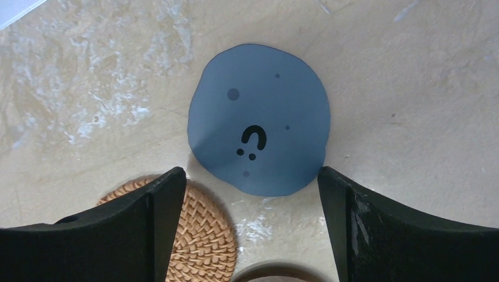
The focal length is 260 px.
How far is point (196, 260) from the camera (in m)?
0.166
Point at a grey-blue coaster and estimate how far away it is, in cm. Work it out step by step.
Position in the image: (260, 114)
Edges: (245, 192), (274, 49)
Apparent size = √((274 − 245)² + (192 − 49)²) = 146 px
Actual size ≈ 8.4 cm
Depth = focal length × actual size ÷ apparent size = 260 × 8.4 ÷ 146 = 15.0 cm
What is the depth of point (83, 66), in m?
0.150
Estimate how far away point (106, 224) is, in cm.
7.1
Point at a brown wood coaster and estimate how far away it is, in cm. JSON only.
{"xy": [203, 252], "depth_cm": 16.6}
